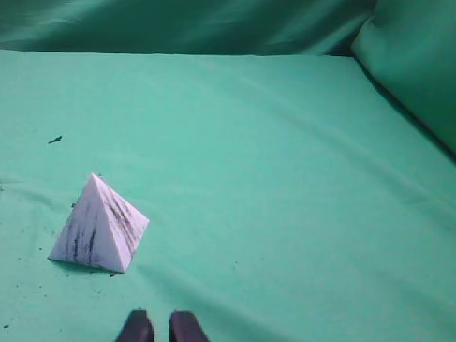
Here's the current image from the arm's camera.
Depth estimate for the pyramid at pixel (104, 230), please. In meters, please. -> 0.310 meters
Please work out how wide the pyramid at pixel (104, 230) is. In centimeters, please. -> 5.3 centimeters
